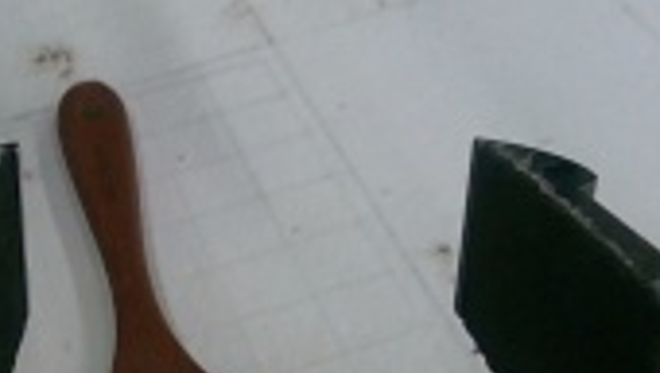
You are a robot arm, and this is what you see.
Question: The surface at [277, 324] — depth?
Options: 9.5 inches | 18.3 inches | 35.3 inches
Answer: 9.5 inches

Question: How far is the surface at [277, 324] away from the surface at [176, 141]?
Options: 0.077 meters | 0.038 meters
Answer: 0.077 meters

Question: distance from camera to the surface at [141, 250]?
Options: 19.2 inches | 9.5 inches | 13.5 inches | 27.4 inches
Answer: 9.5 inches

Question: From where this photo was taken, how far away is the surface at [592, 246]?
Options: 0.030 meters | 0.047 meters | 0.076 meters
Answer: 0.076 meters

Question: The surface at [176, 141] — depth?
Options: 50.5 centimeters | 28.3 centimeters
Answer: 28.3 centimeters

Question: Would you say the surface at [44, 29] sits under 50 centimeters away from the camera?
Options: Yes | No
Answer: Yes

